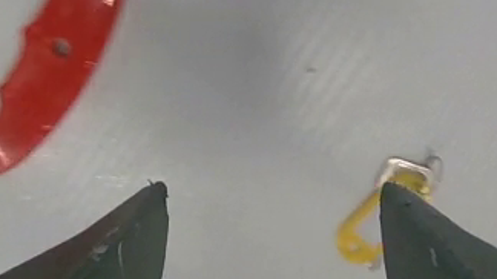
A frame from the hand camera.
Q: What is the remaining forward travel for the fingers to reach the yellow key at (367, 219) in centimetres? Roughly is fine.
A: 5 cm
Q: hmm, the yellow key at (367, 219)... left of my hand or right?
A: right
